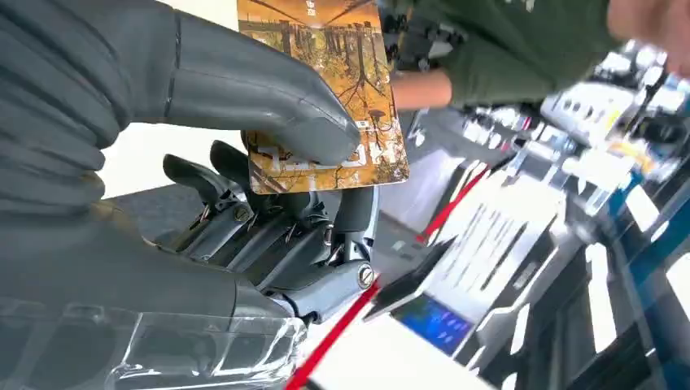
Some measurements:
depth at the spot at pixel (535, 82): 66.0 cm
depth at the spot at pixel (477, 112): 212.1 cm
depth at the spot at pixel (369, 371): 317.2 cm
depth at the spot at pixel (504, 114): 206.1 cm
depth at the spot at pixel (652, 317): 278.6 cm
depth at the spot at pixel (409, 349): 349.2 cm
